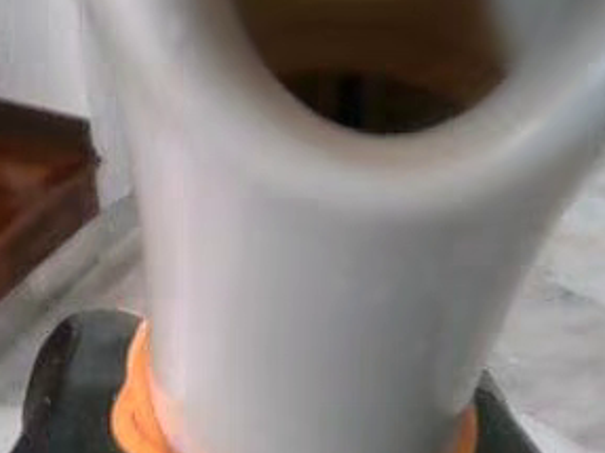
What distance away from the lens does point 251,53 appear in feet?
0.213

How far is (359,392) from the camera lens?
75 mm

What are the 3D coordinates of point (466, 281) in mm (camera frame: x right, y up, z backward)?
(13, -5, -73)

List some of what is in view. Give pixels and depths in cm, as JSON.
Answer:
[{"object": "broom handle", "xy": [300, 386], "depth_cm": 7.4}]

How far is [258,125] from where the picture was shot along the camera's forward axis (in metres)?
0.064

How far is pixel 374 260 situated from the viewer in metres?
0.067

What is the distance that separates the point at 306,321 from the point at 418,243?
0.011 metres

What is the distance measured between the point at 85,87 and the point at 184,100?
48.40 inches

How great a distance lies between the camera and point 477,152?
2.60 inches

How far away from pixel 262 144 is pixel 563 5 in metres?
0.023

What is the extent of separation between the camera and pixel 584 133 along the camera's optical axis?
68 millimetres

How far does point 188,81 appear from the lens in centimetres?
6.3

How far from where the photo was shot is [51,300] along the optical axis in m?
1.243

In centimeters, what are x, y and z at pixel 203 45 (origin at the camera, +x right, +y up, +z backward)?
(-0.7, 1.3, -6.2)
